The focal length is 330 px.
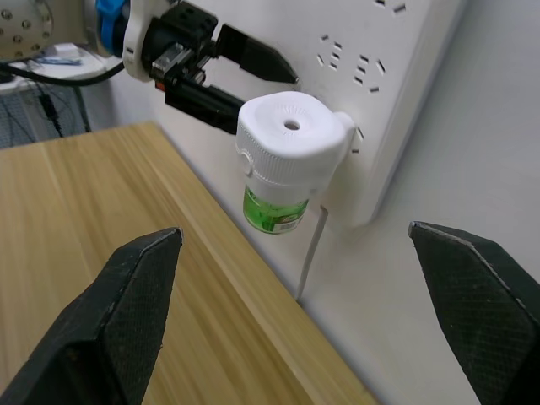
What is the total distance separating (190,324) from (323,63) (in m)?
0.295

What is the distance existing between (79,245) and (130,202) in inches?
3.59

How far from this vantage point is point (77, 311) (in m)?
0.063

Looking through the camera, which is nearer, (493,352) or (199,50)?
(493,352)

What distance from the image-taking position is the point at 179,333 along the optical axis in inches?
13.97

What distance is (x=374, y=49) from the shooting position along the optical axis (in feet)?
0.592

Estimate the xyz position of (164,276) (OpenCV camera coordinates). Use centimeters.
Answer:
(-2.8, 2.0, 8.9)

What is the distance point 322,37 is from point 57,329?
0.675 feet

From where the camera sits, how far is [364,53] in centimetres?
18.5

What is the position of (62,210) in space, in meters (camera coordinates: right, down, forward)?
(-0.284, 0.012, 0.455)

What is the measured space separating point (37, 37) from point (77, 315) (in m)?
0.228

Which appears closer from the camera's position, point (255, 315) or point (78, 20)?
point (78, 20)

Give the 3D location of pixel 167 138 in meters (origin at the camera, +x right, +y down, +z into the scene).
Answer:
(-0.183, -0.112, 0.596)

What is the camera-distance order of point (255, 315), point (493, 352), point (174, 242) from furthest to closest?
point (255, 315) > point (174, 242) > point (493, 352)

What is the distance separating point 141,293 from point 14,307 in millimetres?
381

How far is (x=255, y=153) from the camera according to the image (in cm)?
17.8

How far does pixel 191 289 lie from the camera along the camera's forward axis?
390 millimetres

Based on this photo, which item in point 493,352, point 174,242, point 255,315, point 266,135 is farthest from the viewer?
point 255,315

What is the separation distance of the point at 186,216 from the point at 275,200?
11.97 inches

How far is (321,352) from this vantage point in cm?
36.6

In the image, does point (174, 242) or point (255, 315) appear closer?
point (174, 242)

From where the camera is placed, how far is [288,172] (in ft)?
0.572

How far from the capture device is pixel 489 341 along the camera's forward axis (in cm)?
6.8
